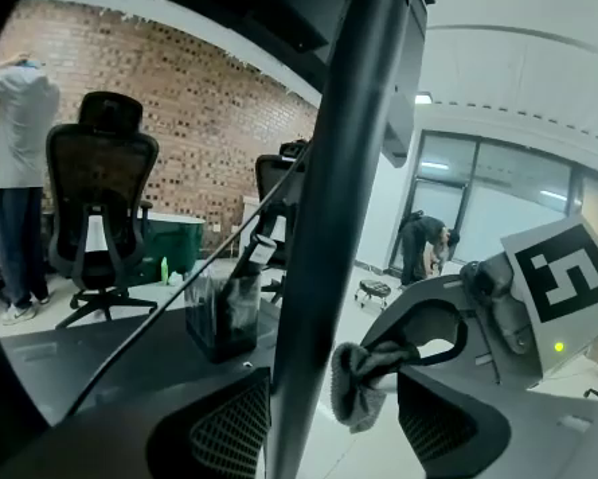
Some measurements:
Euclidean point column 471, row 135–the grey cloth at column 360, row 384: 4.13m
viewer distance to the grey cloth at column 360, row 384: 0.12m
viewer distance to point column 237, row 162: 2.63m
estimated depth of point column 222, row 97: 2.26m
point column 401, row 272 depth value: 3.19m
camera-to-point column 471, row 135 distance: 2.54m
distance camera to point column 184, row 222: 1.87m
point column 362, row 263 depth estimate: 3.51m
